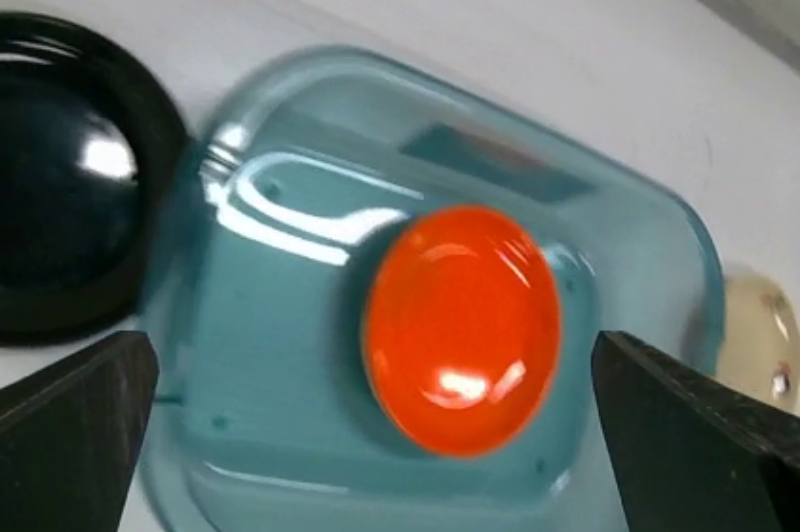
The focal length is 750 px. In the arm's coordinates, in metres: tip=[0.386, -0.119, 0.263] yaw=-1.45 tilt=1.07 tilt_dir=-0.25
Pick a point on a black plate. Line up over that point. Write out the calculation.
Black plate: pixel (10, 145)
Going straight down, the gripper lands at: (101, 330)
Error right in the picture ≈ -0.043 m
Error up in the picture ≈ 0.083 m
Picture right, in the arm's axes = (cos(yaw), sin(yaw)) = (cos(-1.45), sin(-1.45)) = (0.121, -0.993)
Picture up, in the arm's axes = (-sin(yaw), cos(yaw)) = (0.993, 0.121)
Move = error right * picture right + error up * picture up = -0.043 * (0.121, -0.993) + 0.083 * (0.993, 0.121) = (0.077, 0.053) m
Target = tip + move = (0.386, -0.119) + (0.077, 0.053) = (0.463, -0.066) m
Length of the move = sqrt(0.077^2 + 0.053^2) = 0.093 m
Lined up already (within 0.02 m)? 0.093 >= 0.02, so no
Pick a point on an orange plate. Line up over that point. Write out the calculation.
Orange plate: pixel (462, 322)
Going straight down, the gripper lands at: (101, 330)
Error right in the picture ≈ 0.204 m
Error up in the picture ≈ 0.002 m
Picture right, in the arm's axes = (cos(yaw), sin(yaw)) = (cos(-1.45), sin(-1.45)) = (0.121, -0.993)
Picture up, in the arm's axes = (-sin(yaw), cos(yaw)) = (0.993, 0.121)
Move = error right * picture right + error up * picture up = 0.204 * (0.121, -0.993) + 0.002 * (0.993, 0.121) = (0.027, -0.202) m
Target = tip + move = (0.386, -0.119) + (0.027, -0.202) = (0.413, -0.321) m
Length of the move = sqrt(0.027^2 + (-0.202)^2) = 0.204 m
Lined up already (within 0.02 m)? 0.204 >= 0.02, so no
